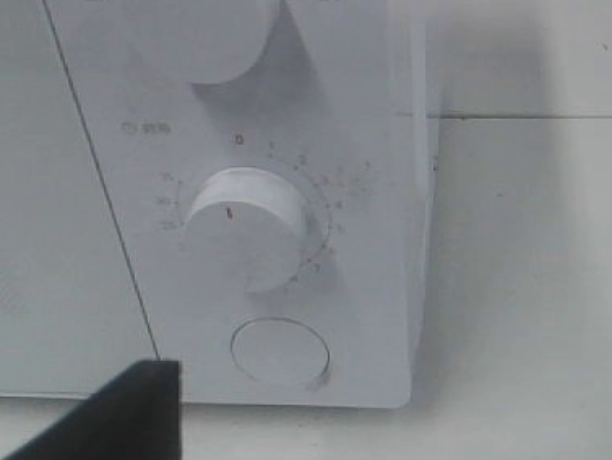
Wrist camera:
how wide the round door button is, in inches? Reply in plain English.
About 1.4 in.
How far into the scene is the round door button, counting from the camera, in inches? Reply in plain English.
11.5 in from the camera.
